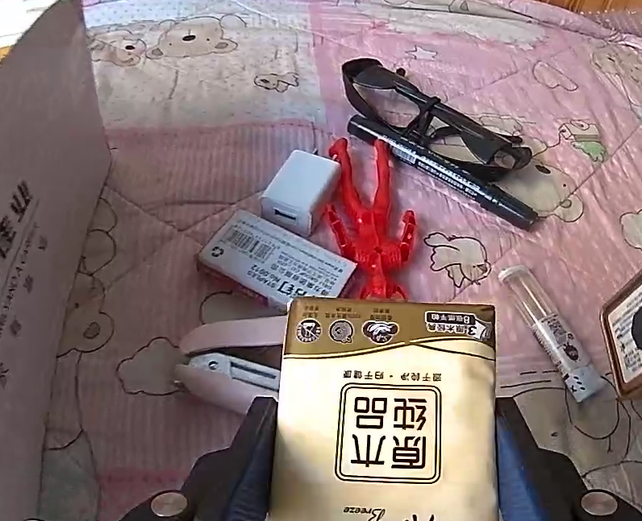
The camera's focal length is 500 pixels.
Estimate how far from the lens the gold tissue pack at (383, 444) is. 10.3cm from the camera.
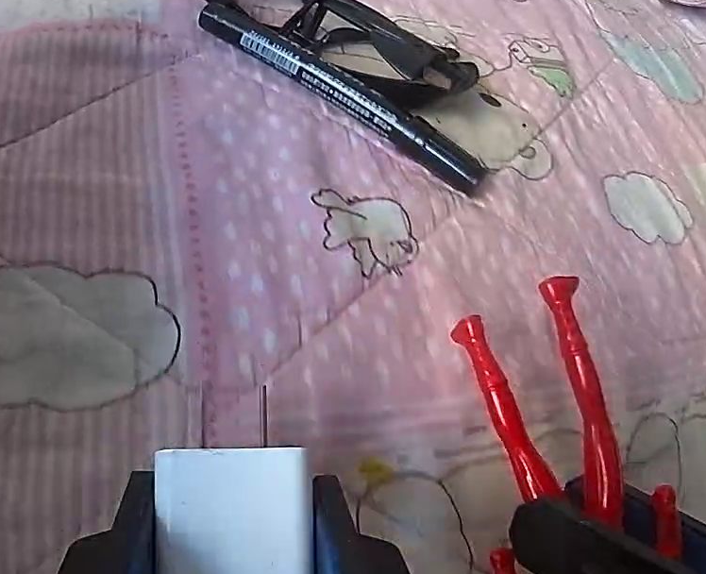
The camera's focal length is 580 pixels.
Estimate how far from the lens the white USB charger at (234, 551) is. 9.7cm from the camera.
